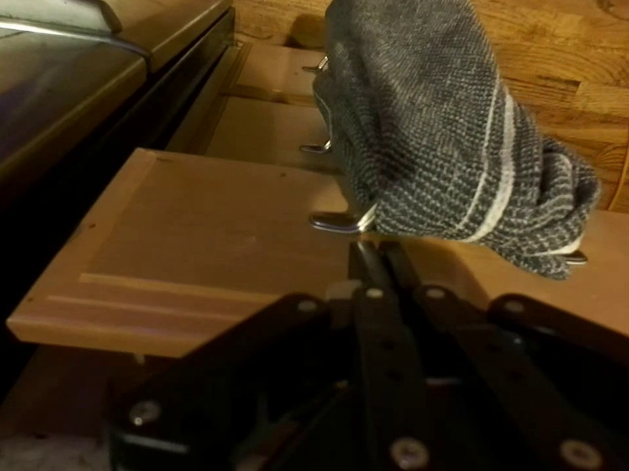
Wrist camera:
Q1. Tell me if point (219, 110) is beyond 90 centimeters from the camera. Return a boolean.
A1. false

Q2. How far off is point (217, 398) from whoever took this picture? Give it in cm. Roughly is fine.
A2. around 9 centimeters

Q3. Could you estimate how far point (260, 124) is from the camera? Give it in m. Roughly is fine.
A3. around 0.47 meters

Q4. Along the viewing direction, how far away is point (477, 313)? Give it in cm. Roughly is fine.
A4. around 12 centimeters

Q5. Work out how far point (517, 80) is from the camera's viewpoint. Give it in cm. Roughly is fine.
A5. around 96 centimeters

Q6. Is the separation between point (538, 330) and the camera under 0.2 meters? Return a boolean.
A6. true

